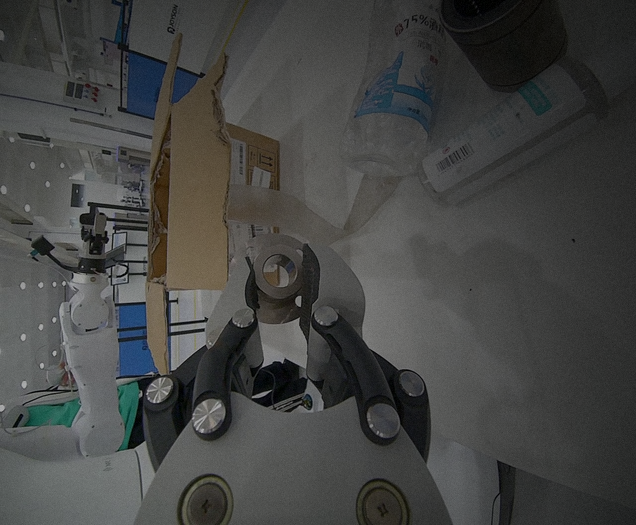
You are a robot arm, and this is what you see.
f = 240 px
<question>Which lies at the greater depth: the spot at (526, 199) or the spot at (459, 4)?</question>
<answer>The spot at (526, 199).</answer>
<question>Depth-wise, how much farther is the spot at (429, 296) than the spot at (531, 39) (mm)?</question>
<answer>88 mm.</answer>
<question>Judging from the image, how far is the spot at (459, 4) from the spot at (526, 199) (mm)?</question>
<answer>122 mm.</answer>
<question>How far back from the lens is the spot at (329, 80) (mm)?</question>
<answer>301 mm.</answer>
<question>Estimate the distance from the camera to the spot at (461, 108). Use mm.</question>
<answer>175 mm.</answer>
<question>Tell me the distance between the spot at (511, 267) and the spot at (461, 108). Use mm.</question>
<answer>126 mm.</answer>
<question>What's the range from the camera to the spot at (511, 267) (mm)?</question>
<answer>151 mm.</answer>
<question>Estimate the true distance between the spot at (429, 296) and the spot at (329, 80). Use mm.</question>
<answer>289 mm.</answer>
